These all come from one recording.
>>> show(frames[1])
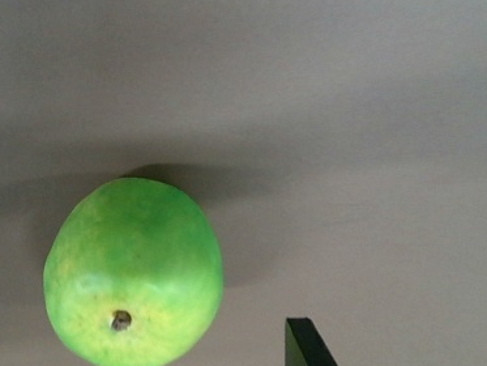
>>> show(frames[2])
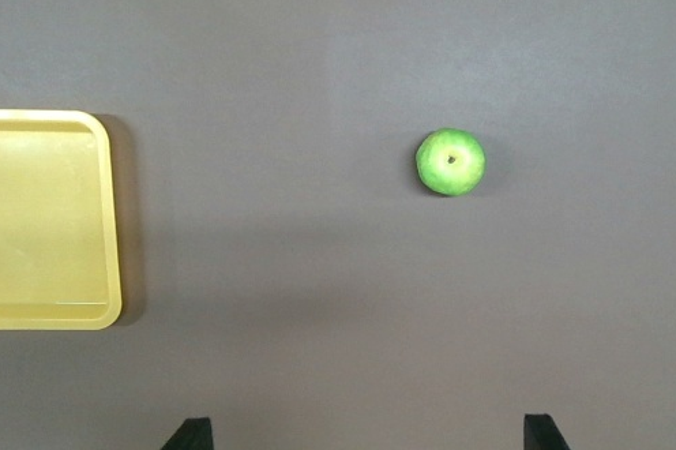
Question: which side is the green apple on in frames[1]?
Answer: left

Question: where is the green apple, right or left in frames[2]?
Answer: right

